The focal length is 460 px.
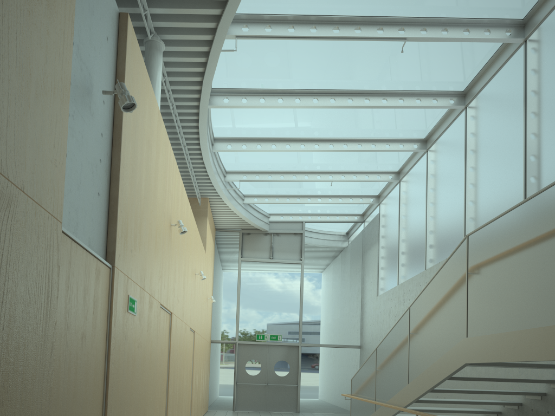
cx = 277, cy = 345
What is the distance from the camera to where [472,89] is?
306 inches

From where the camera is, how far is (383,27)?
6193 mm

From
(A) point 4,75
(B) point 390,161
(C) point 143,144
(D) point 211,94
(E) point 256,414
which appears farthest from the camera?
(E) point 256,414

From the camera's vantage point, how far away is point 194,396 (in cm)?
999

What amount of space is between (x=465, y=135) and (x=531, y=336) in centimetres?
601

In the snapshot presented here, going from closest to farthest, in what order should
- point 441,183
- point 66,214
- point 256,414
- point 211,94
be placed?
1. point 66,214
2. point 211,94
3. point 441,183
4. point 256,414

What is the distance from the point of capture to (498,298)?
153 inches

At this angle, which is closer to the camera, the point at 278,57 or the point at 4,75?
the point at 4,75

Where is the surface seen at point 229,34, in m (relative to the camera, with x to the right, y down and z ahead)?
(-0.63, -4.06, 6.00)

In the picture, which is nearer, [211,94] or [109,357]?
[109,357]

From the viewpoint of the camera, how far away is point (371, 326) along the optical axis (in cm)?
1339

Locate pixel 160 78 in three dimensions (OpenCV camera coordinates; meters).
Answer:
(-1.41, -3.24, 5.57)

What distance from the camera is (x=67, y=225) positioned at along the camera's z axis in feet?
9.19

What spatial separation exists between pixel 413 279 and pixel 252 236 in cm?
618

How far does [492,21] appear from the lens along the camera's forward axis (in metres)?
6.25

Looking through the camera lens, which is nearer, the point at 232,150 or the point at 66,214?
the point at 66,214

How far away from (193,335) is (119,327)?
19.1 feet

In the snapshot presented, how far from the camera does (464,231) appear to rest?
7.91 m

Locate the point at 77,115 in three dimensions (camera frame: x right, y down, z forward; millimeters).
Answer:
(-1258, -1450, 2892)

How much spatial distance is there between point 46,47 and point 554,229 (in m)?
3.28

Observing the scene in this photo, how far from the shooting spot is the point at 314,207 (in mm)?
13984

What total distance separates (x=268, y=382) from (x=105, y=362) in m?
11.0

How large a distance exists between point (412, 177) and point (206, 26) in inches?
254
